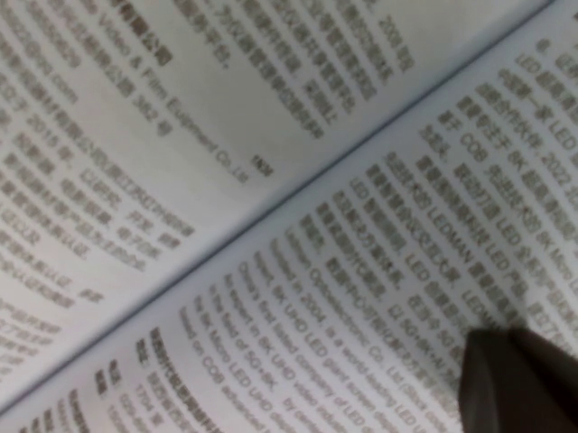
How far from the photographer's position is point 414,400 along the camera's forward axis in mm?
127

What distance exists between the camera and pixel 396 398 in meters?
0.13

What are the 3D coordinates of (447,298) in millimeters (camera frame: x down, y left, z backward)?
(16, -36, -123)

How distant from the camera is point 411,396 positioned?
12.8cm

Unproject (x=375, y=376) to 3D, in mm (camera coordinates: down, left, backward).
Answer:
(35, -21, -129)

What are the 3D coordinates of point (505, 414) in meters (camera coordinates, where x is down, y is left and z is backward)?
(0.028, -0.033, -0.084)

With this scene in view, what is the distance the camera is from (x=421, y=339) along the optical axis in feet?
0.41

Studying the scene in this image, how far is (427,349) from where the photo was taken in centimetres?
12.4

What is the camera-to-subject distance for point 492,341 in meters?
0.11

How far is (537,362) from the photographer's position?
10.0cm

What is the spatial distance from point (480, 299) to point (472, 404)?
0.081 feet

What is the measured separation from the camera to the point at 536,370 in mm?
98

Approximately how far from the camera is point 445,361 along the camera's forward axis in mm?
123
